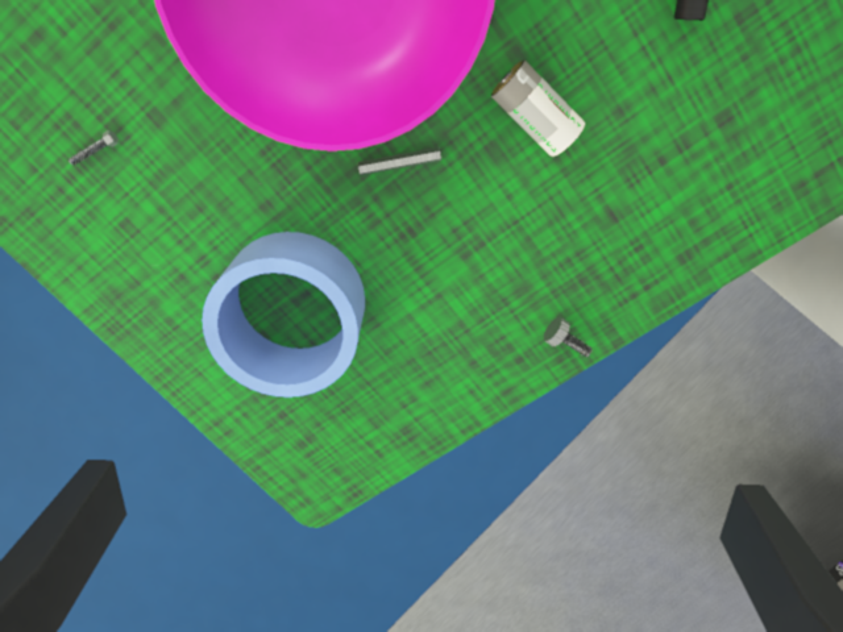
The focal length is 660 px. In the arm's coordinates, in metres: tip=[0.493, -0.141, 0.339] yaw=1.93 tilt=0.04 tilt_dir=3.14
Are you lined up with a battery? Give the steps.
Battery: at (538, 108)
Where the gripper would land: (428, 147)
Offset right in the image ≈ 0.060 m
Offset up in the image ≈ 0.028 m
Image right, in the arm's axes = (cos(yaw), sin(yaw)) = (cos(1.93), sin(1.93)) = (-0.352, 0.936)
Image up, in the arm's axes = (-sin(yaw), cos(yaw)) = (-0.936, -0.352)
Move = offset right * image right + offset up * image up = 0.060 * (-0.352, 0.936) + 0.028 * (-0.936, -0.352) = (-0.047, 0.046) m
New position = tip + move = (0.493, -0.141) + (-0.047, 0.046) = (0.446, -0.095) m
Length of the move = sqrt((-0.047)^2 + 0.046^2) = 0.066 m
Lined up (within 0.02 m)? 0.066 >= 0.02, so no
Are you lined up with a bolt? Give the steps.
Bolt: at (563, 335)
Where the gripper would land: (428, 147)
Offset right in the image ≈ 0.091 m
Offset up in the image ≈ -0.115 m
Image right, in the arm's axes = (cos(yaw), sin(yaw)) = (cos(1.93), sin(1.93)) = (-0.352, 0.936)
Image up, in the arm's axes = (-sin(yaw), cos(yaw)) = (-0.936, -0.352)
Move = offset right * image right + offset up * image up = 0.091 * (-0.352, 0.936) + (-0.115) * (-0.936, -0.352) = (0.076, 0.126) m
New position = tip + move = (0.493, -0.141) + (0.076, 0.126) = (0.569, -0.015) m
Length of the move = sqrt(0.076^2 + 0.126^2) = 0.147 m
Lined up (within 0.02 m)? 0.147 >= 0.02, so no
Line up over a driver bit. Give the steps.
Driver bit: at (399, 161)
Where the gripper would land: (428, 147)
Offset right in the image ≈ -0.017 m
Offset up in the image ≈ -0.008 m
Image right, in the arm's axes = (cos(yaw), sin(yaw)) = (cos(1.93), sin(1.93)) = (-0.352, 0.936)
Image up, in the arm's axes = (-sin(yaw), cos(yaw)) = (-0.936, -0.352)
Move = offset right * image right + offset up * image up = -0.017 * (-0.352, 0.936) + (-0.008) * (-0.936, -0.352) = (0.013, -0.013) m
New position = tip + move = (0.493, -0.141) + (0.013, -0.013) = (0.506, -0.154) m
Length of the move = sqrt(0.013^2 + (-0.013)^2) = 0.018 m
Lined up before the move (within 0.02 m)? 0.018 < 0.02, so yes
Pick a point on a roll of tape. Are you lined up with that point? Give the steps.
Roll of tape: at (264, 354)
Where the gripper would land: (428, 147)
Offset right in the image ≈ -0.105 m
Offset up in the image ≈ -0.136 m
Image right, in the arm's axes = (cos(yaw), sin(yaw)) = (cos(1.93), sin(1.93)) = (-0.352, 0.936)
Image up, in the arm's axes = (-sin(yaw), cos(yaw)) = (-0.936, -0.352)
Move = offset right * image right + offset up * image up = -0.105 * (-0.352, 0.936) + (-0.136) * (-0.936, -0.352) = (0.164, -0.050) m
New position = tip + move = (0.493, -0.141) + (0.164, -0.050) = (0.657, -0.191) m
Length of the move = sqrt(0.164^2 + (-0.050)^2) = 0.171 m
Lined up (within 0.02 m)? 0.171 >= 0.02, so no
